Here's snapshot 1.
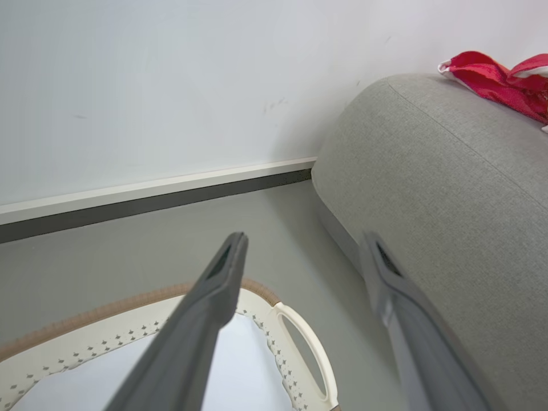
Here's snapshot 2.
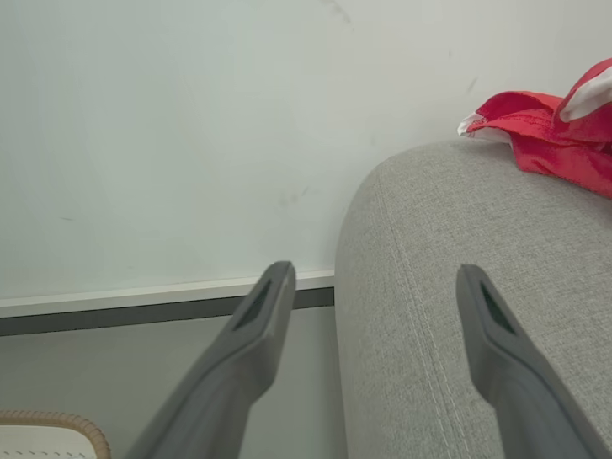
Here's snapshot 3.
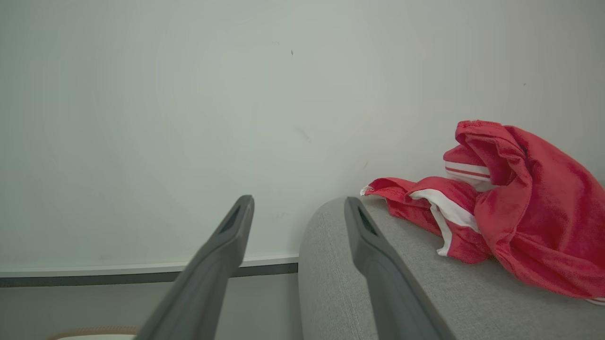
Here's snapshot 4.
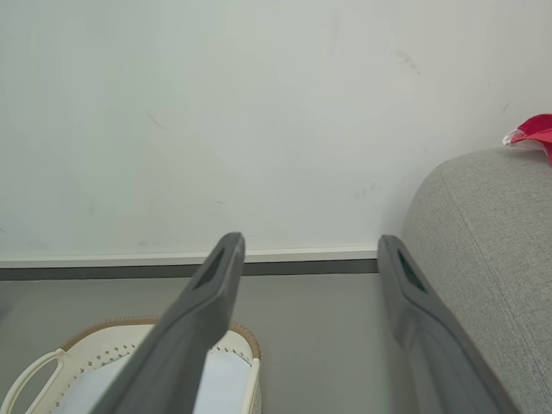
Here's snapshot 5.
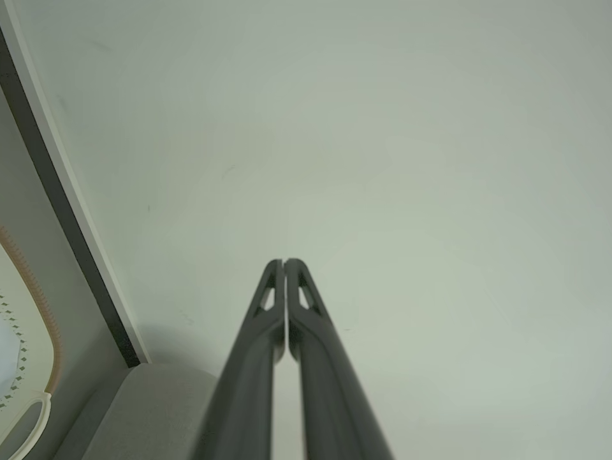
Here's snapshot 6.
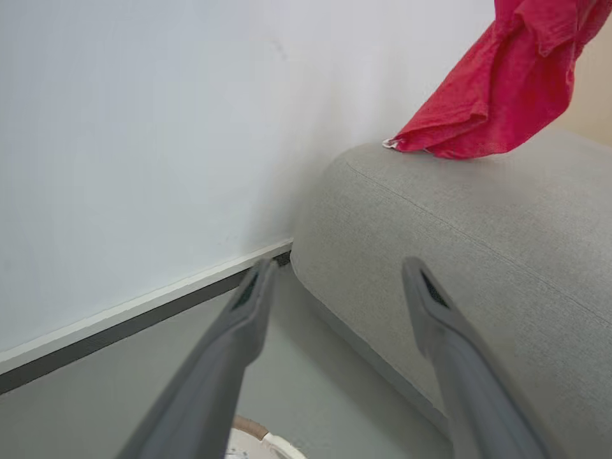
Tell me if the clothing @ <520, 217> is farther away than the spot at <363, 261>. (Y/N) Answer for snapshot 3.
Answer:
Y
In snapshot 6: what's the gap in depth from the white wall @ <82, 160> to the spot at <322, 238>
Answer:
Close to 111 millimetres.
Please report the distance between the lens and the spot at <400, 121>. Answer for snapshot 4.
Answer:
The camera is 552 millimetres from the spot at <400, 121>.
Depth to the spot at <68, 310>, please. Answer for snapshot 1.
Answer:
It's 397 millimetres away.
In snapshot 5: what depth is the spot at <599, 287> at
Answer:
The depth is 701 millimetres.
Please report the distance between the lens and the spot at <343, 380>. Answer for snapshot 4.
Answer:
I'd say 539 millimetres.
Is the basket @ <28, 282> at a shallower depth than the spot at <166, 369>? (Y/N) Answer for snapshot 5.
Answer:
Y
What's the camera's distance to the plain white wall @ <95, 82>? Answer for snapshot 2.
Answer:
Roughly 485 millimetres from the viewpoint.
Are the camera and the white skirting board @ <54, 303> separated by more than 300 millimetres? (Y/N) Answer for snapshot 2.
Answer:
Y
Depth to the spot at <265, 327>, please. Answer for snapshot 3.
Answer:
I'd say 565 millimetres.
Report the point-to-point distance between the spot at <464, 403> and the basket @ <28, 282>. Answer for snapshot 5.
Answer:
Best guess: 1073 millimetres.
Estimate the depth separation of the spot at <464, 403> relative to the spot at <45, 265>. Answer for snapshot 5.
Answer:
Just about 345 millimetres.
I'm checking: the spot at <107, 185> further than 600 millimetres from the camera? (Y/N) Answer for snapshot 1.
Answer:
N
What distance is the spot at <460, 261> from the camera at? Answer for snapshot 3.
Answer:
Estimated at 269 millimetres.
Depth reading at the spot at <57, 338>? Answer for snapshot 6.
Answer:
It's about 439 millimetres away.
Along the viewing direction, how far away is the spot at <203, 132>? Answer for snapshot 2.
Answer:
Around 518 millimetres.
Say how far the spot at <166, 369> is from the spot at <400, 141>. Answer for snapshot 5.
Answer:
680 millimetres or so.
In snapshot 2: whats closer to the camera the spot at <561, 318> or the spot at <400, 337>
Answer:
That would be the spot at <561, 318>.
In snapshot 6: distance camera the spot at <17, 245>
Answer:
The depth is 362 millimetres.
